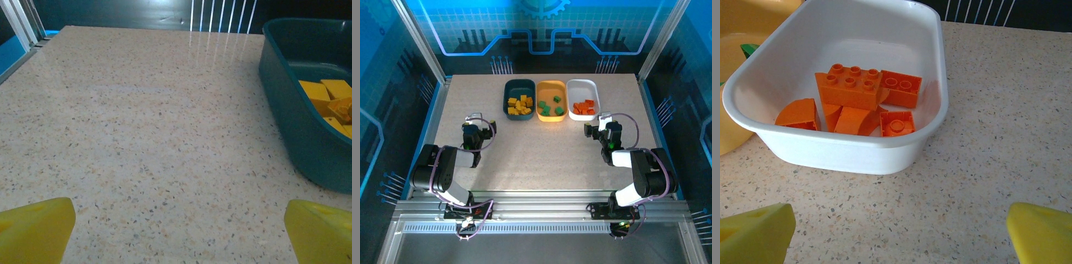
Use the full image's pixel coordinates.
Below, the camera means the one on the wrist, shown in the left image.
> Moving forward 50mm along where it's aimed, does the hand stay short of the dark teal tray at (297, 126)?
Yes
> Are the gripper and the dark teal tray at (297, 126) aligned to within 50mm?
No
